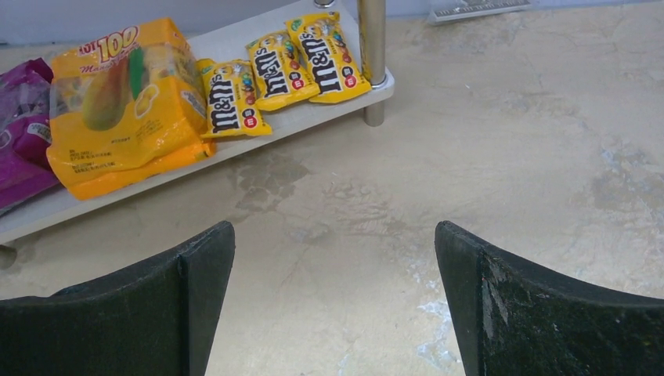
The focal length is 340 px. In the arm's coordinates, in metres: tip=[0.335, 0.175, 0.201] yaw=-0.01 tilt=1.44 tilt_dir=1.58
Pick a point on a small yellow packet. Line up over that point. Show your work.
Small yellow packet: pixel (233, 113)
Spot straight below the gripper: (363, 316)
Error right in the image ~ -0.114 m
Error up in the image ~ 0.172 m
Image right, in the arm's axes = (cos(yaw), sin(yaw)) = (cos(-0.01), sin(-0.01)) = (1.000, -0.010)
Image up, in the arm's axes = (-sin(yaw), cos(yaw)) = (0.010, 1.000)
Move = error right * image right + error up * image up = -0.114 * (1.000, -0.010) + 0.172 * (0.010, 1.000) = (-0.112, 0.173) m
Goal = tip + move = (0.335, 0.175) + (-0.112, 0.173) = (0.223, 0.348) m
Length of the move = sqrt((-0.112)**2 + 0.173**2) = 0.206 m
Lined up to begin with (within 0.02 m)? 0.206 >= 0.02, so no
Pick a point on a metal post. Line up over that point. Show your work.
Metal post: pixel (372, 34)
Spot straight below the gripper: (363, 316)
Error right in the image ~ 0.025 m
Error up in the image ~ 0.217 m
Image right, in the arm's axes = (cos(yaw), sin(yaw)) = (cos(-0.01), sin(-0.01)) = (1.000, -0.010)
Image up, in the arm's axes = (-sin(yaw), cos(yaw)) = (0.010, 1.000)
Move = error right * image right + error up * image up = 0.025 * (1.000, -0.010) + 0.217 * (0.010, 1.000) = (0.027, 0.217) m
Goal = tip + move = (0.335, 0.175) + (0.027, 0.217) = (0.362, 0.392) m
Length of the move = sqrt(0.027**2 + 0.217**2) = 0.219 m
Lined up to begin with (within 0.02 m)? 0.219 >= 0.02, so no
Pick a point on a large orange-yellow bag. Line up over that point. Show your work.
Large orange-yellow bag: pixel (128, 103)
Spot straight below the gripper: (363, 316)
Error right in the image ~ -0.209 m
Error up in the image ~ 0.173 m
Image right, in the arm's axes = (cos(yaw), sin(yaw)) = (cos(-0.01), sin(-0.01)) = (1.000, -0.010)
Image up, in the arm's axes = (-sin(yaw), cos(yaw)) = (0.010, 1.000)
Move = error right * image right + error up * image up = -0.209 * (1.000, -0.010) + 0.173 * (0.010, 1.000) = (-0.207, 0.175) m
Goal = tip + move = (0.335, 0.175) + (-0.207, 0.175) = (0.128, 0.350) m
Length of the move = sqrt((-0.207)**2 + 0.175**2) = 0.271 m
Lined up to begin with (within 0.02 m)? 0.271 >= 0.02, so no
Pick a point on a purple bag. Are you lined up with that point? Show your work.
Purple bag: pixel (28, 178)
Spot straight below the gripper: (363, 316)
Error right in the image ~ -0.285 m
Error up in the image ~ 0.100 m
Image right, in the arm's axes = (cos(yaw), sin(yaw)) = (cos(-0.01), sin(-0.01)) = (1.000, -0.010)
Image up, in the arm's axes = (-sin(yaw), cos(yaw)) = (0.010, 1.000)
Move = error right * image right + error up * image up = -0.285 * (1.000, -0.010) + 0.100 * (0.010, 1.000) = (-0.284, 0.103) m
Goal = tip + move = (0.335, 0.175) + (-0.284, 0.103) = (0.051, 0.278) m
Length of the move = sqrt((-0.284)**2 + 0.103**2) = 0.302 m
Lined up (within 0.02 m)? 0.302 >= 0.02, so no
